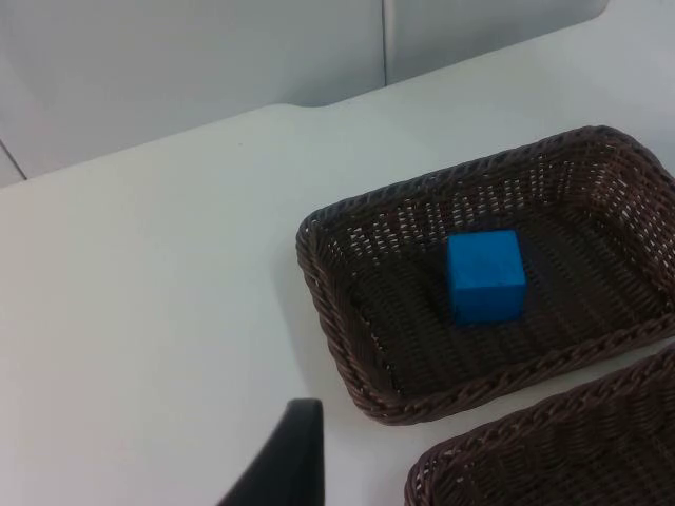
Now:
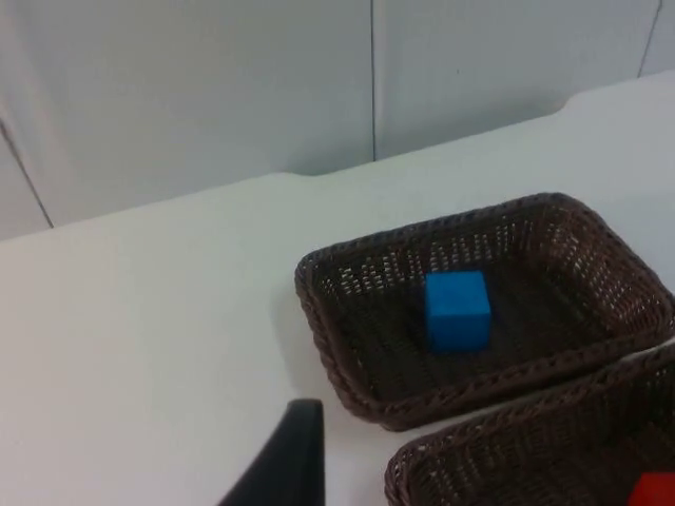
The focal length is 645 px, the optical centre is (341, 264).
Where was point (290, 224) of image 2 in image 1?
[291, 167]
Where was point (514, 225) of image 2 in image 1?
[551, 166]
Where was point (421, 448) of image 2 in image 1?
[447, 453]
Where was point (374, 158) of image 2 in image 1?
[386, 82]
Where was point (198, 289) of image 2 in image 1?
[190, 250]
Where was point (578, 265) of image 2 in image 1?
[626, 213]
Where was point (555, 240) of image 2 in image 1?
[599, 183]
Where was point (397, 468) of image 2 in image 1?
[418, 478]
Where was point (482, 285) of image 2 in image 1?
[515, 248]
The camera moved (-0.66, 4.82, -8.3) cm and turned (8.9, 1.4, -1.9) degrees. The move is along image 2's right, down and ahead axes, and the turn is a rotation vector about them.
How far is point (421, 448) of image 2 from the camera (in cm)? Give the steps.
In image 1: (447, 453)
Lens distortion: small
Without the rotation = (447, 453) rotated by (-8.9, -1.4, 1.9) degrees = (428, 570)
Shift in y = 570 - 448 = 122 px
Pixels from centre = 570 - 264 = 306 px
Depth = (focal length * move down - pixels from centre * move ahead) / shift = (645 * 4.82 - 306 * (-8.3)) / 122 = (3108.9 - (-2539.8)) / 122 = 5648.7 / 122 = 46.3 cm
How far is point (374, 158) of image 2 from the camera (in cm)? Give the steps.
In image 1: (386, 82)
Lens distortion: small
Without the rotation = (386, 82) rotated by (-8.9, -1.4, 1.9) degrees = (373, 188)
Shift in y = 188 - 158 = 30 px
Pixels from centre = 188 - 264 = -76 px
Depth = (focal length * move down - pixels from centre * move ahead) / shift = (645 * 4.82 - (-76) * (-8.3)) / 30 = (3108.9 - 630.8) / 30 = 2478.1 / 30 = 82.6 cm
